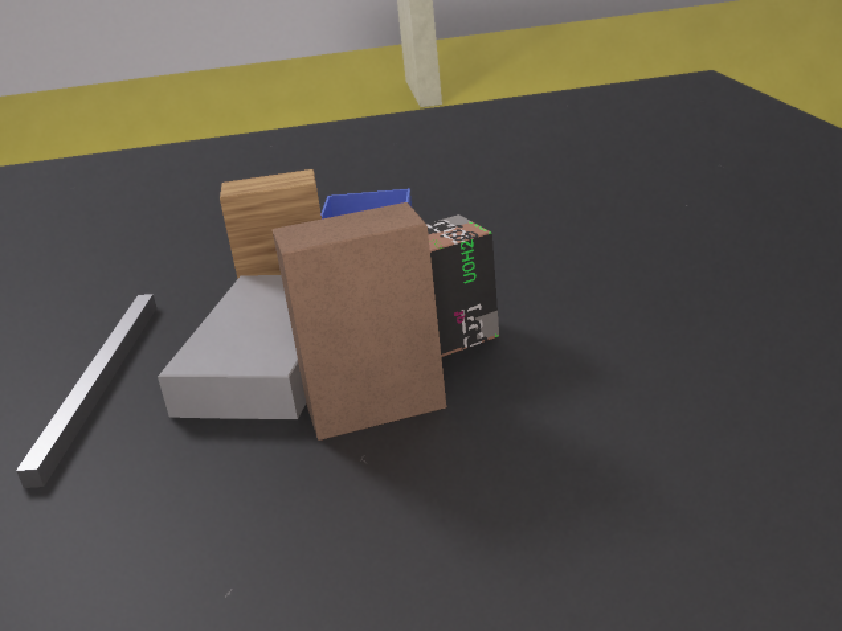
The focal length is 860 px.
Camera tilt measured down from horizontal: 27 deg
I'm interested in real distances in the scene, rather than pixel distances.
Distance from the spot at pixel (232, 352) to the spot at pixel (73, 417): 9.6 cm
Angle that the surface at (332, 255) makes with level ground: 90 deg
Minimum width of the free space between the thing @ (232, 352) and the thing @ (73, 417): 5.2 cm
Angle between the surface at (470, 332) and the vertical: 0 deg
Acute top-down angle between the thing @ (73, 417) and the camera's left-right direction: 89 deg
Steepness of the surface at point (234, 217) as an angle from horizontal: 90 deg
